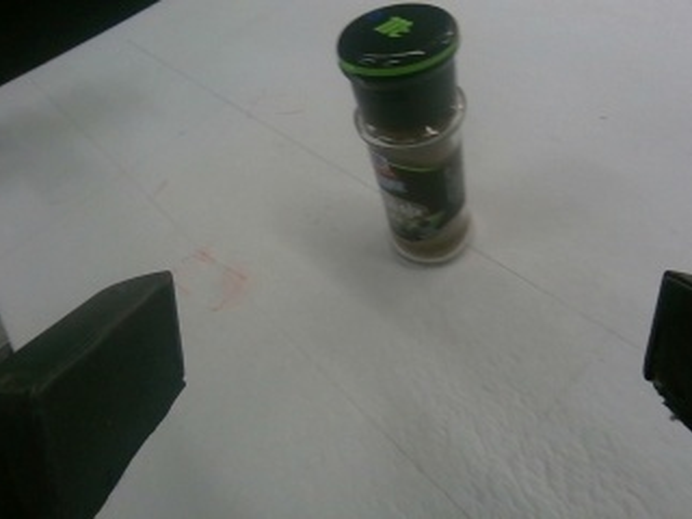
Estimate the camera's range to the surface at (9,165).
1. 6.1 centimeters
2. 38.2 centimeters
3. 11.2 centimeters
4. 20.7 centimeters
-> 2. 38.2 centimeters
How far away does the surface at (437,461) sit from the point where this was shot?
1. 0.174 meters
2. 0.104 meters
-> 1. 0.174 meters
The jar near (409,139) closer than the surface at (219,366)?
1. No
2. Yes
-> 2. Yes
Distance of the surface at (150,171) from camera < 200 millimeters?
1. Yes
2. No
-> 2. No
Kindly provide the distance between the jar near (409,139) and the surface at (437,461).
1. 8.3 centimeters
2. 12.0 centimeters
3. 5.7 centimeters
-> 2. 12.0 centimeters
